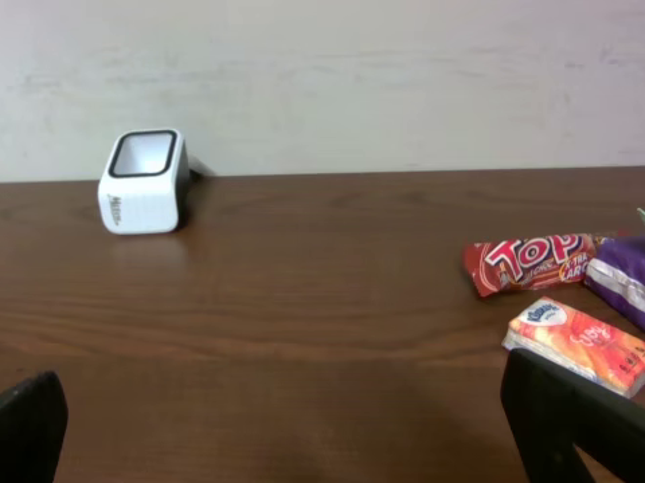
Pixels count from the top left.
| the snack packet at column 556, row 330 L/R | Right |
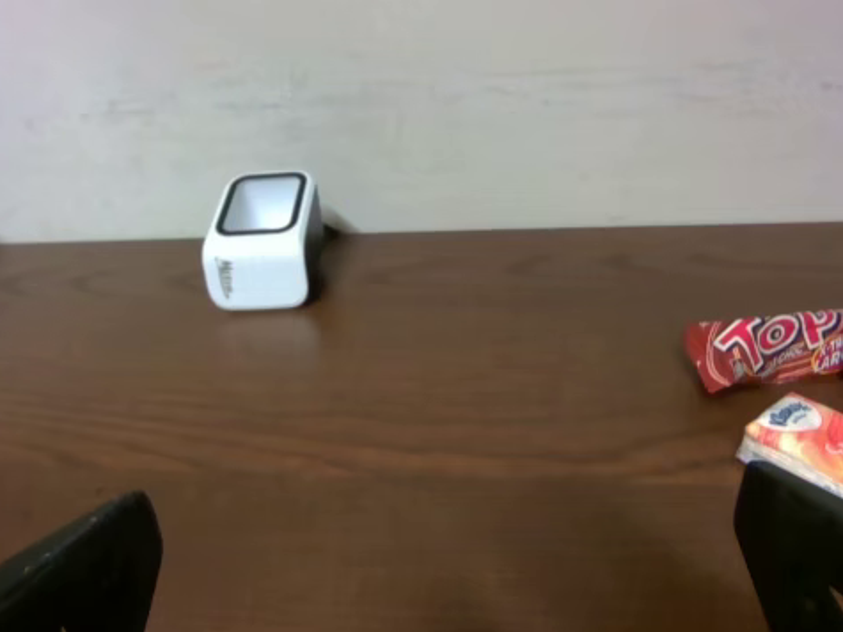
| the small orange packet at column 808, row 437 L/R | Right |
